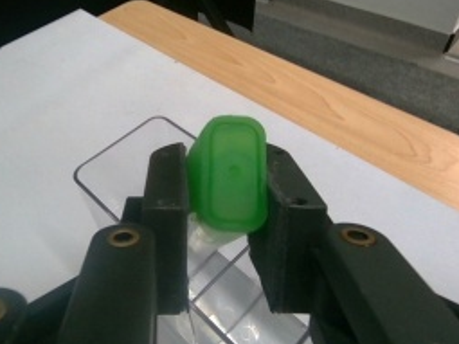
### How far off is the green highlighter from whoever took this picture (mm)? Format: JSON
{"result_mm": 91}

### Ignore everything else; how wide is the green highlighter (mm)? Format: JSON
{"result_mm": 18}

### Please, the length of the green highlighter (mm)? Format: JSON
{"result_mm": 27}

